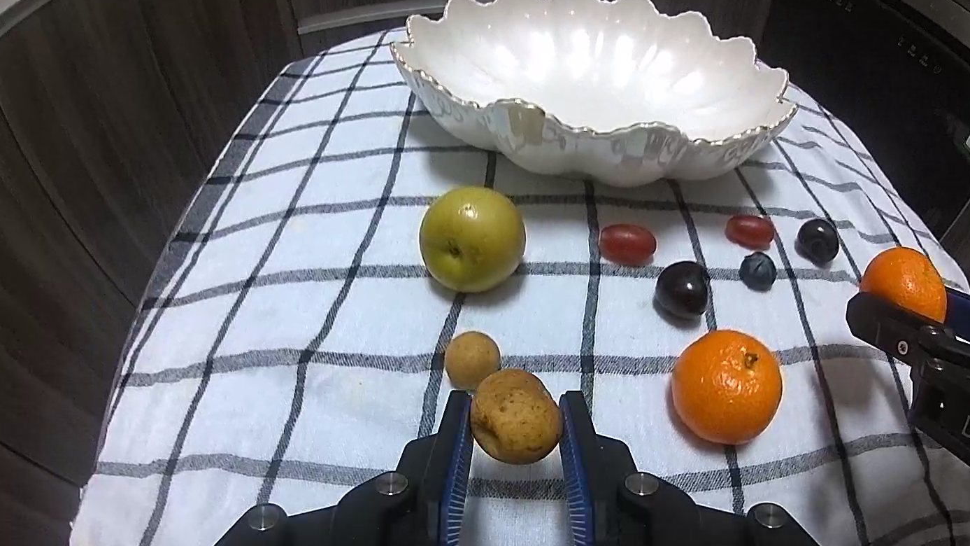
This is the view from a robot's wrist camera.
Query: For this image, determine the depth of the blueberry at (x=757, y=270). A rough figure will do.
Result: Around 20 cm.
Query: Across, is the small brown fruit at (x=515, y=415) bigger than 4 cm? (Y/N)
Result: N.
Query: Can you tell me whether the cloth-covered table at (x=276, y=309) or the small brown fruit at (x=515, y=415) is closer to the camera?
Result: The small brown fruit.
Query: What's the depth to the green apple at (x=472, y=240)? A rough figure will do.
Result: Around 18 cm.
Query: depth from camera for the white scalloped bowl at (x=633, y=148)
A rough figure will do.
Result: Around 18 cm.
